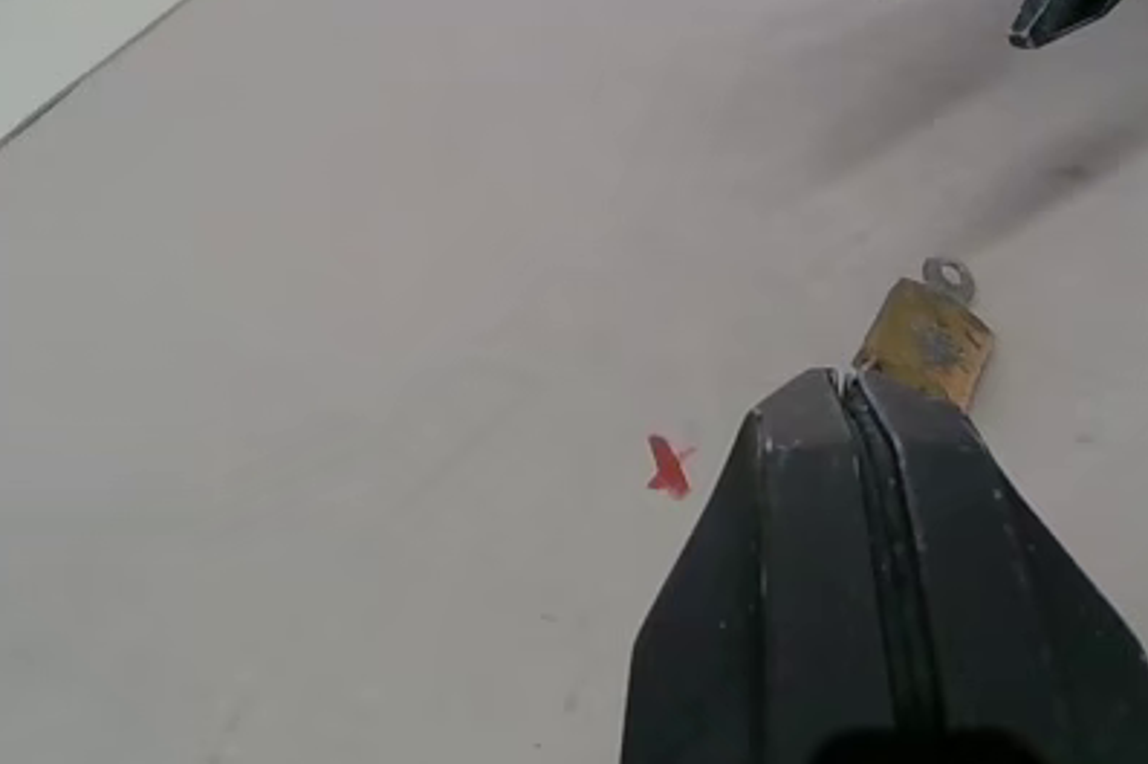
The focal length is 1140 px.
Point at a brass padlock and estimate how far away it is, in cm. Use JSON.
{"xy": [926, 337], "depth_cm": 21.3}
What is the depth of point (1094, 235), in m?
0.235
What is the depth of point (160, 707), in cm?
17.5
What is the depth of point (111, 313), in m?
0.240
